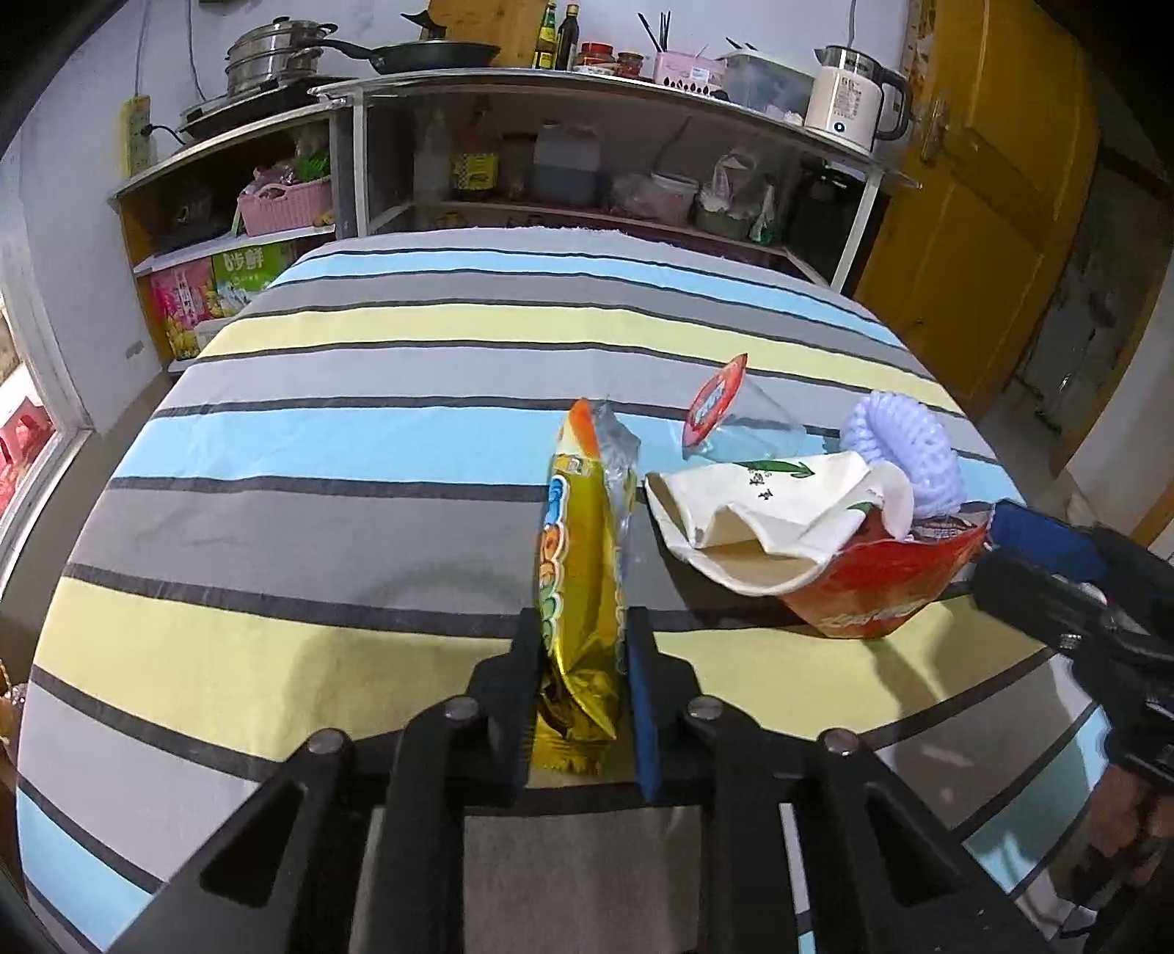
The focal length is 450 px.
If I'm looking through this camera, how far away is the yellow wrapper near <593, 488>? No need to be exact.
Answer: roughly 13 centimeters
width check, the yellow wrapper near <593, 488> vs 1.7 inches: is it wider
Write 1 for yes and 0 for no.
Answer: 0
